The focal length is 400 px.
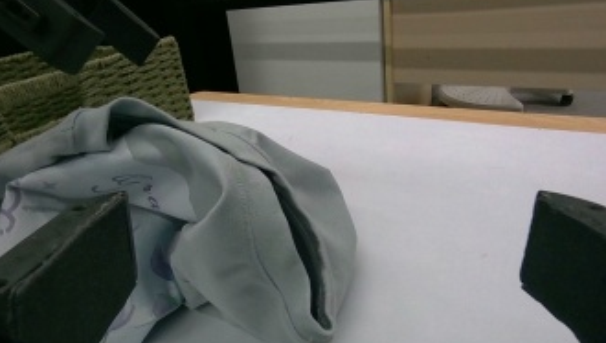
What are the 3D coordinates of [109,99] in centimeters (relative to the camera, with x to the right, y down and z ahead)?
(-22.4, -8.3, 45.4)

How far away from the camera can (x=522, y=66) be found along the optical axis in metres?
1.400

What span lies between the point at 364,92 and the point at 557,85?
26.81 inches

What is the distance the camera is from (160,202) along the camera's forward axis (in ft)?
0.636

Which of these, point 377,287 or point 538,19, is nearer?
point 377,287

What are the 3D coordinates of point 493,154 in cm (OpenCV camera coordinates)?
(17.8, -1.5, 37.9)

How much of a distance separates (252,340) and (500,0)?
1.455m

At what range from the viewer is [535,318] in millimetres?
214

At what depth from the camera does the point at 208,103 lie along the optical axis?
65.2cm

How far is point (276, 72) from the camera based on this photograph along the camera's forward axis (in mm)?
1820

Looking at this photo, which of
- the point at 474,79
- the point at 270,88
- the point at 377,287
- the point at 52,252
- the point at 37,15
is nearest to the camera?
the point at 52,252

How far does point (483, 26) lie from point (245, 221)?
1478mm

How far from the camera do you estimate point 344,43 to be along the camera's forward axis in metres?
1.625

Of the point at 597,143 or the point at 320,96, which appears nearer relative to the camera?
the point at 597,143

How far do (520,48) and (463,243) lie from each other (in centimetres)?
134.6

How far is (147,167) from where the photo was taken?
0.611ft

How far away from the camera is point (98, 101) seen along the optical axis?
0.442 metres

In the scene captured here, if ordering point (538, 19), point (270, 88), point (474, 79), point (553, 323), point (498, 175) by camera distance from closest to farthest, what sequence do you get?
point (553, 323)
point (498, 175)
point (538, 19)
point (474, 79)
point (270, 88)

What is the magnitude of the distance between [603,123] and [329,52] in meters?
1.340

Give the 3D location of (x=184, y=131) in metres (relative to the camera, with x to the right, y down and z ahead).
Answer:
(-0.057, -0.019, 0.190)

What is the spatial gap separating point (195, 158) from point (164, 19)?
1.601m

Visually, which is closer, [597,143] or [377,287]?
[377,287]

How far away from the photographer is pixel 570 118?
446 mm
